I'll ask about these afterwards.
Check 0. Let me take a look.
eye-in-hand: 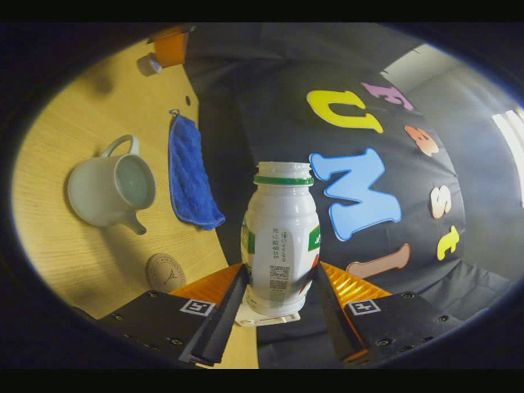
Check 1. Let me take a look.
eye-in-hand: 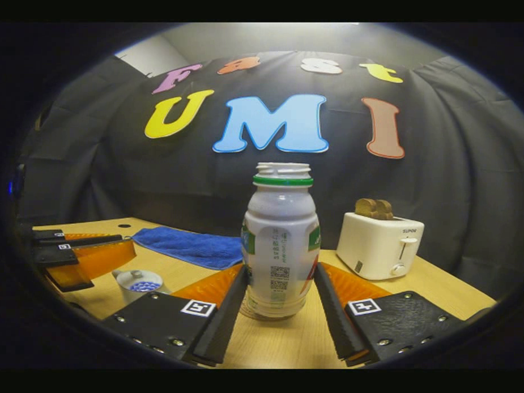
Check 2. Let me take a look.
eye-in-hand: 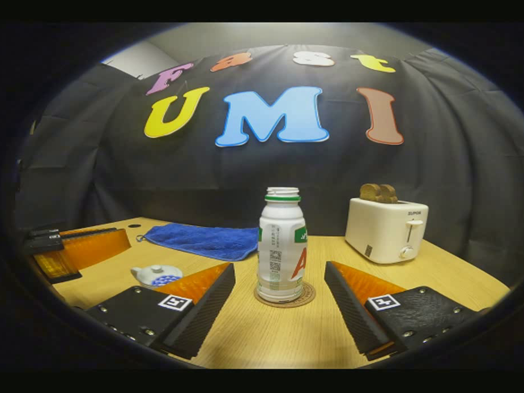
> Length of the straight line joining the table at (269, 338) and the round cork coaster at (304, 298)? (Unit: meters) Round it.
About 0.09 m apart.
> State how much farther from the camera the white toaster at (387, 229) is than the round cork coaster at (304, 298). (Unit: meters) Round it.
Roughly 0.07 m.
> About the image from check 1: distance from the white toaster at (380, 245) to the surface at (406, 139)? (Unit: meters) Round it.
~0.45 m
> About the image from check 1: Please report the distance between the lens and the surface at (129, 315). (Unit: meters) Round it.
Maybe 0.05 m.
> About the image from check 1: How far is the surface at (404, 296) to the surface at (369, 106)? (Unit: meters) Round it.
Estimated: 0.66 m.
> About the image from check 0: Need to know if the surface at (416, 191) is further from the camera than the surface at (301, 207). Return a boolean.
true
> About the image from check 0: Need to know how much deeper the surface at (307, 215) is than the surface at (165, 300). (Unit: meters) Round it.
About 0.04 m further away.
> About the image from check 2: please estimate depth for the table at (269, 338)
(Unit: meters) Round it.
Roughly 0.14 m.
